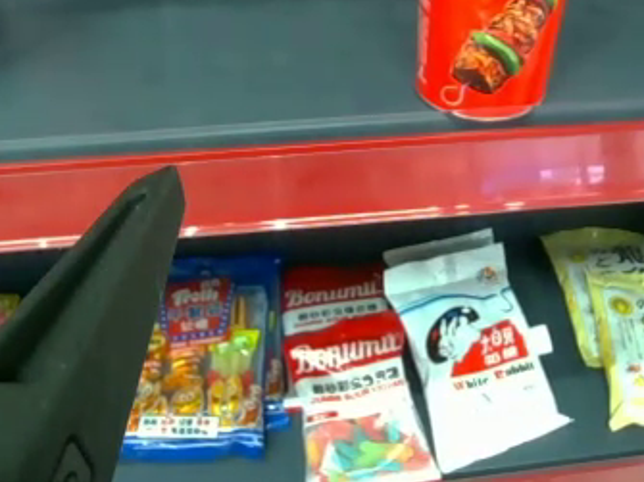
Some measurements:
> distance from camera to the point at <45, 444>, in millimetres? Reply in plain English.
The distance between the lens and the point at <45, 444> is 78 mm.
> Could you estimate how far the point at <206, 408> is from the camera, in millimetres? Reply in plain English.
In camera coordinates, the point at <206, 408> has a depth of 629 mm.
> Check if the point at <618, 89> is closer to camera than the point at <200, 448>. Answer yes or no.
yes
> At what distance from the camera does the point at <329, 306> appear, in millimetres? Reply in plain English.
Measured from the camera, the point at <329, 306> is 687 mm away.
